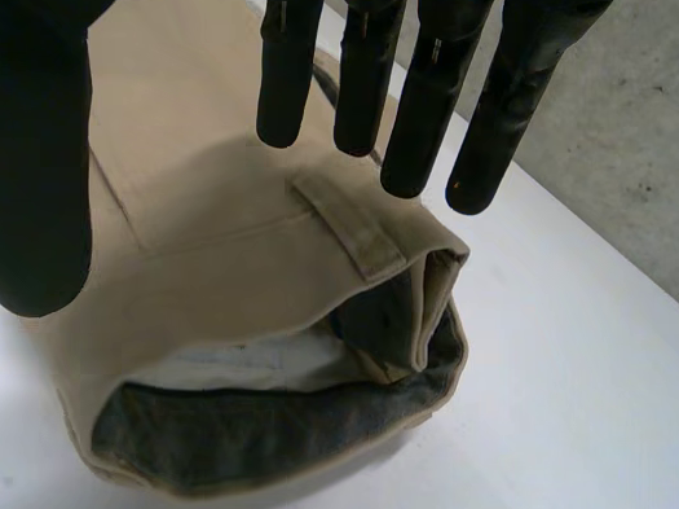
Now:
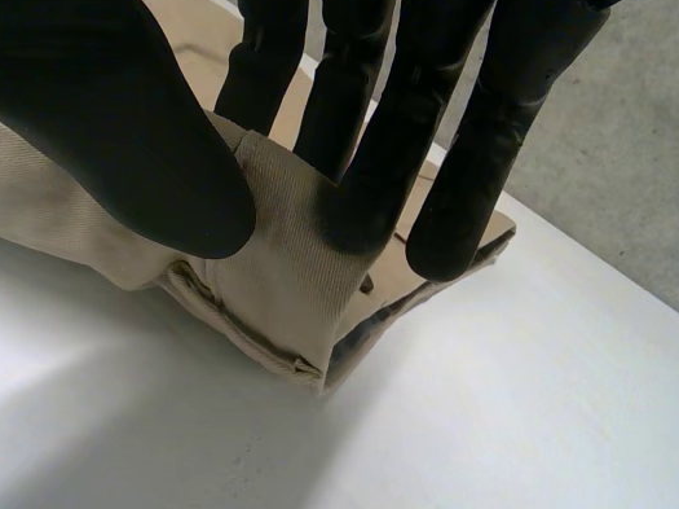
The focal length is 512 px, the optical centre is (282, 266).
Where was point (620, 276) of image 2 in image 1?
out of view
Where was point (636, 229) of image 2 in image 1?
out of view
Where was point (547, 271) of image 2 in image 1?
[659, 340]
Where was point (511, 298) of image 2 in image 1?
[622, 360]
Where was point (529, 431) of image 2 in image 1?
[631, 476]
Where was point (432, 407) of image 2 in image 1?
[551, 438]
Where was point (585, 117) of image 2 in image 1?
out of view
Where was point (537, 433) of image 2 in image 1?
[637, 478]
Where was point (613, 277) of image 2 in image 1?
out of view
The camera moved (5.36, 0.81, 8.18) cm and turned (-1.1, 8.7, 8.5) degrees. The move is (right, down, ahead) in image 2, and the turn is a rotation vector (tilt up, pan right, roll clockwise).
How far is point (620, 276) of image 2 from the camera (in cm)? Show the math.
In image 1: out of view, so can't triangulate
Estimated depth ≈ 58.2 cm
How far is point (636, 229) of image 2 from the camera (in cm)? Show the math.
In image 1: out of view, so can't triangulate
Estimated depth ≈ 57.5 cm
